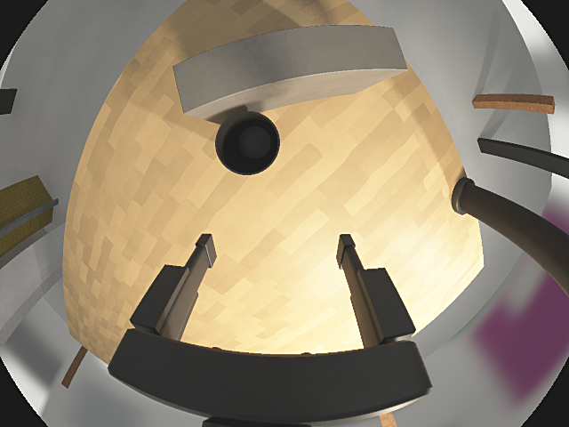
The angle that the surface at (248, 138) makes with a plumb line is 90°.
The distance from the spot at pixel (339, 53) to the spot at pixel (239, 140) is 18.9 cm.
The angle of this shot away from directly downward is 21°.
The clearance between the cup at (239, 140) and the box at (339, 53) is 0.8 cm.
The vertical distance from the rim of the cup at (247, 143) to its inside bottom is 9.6 cm.
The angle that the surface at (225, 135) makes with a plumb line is 3°.
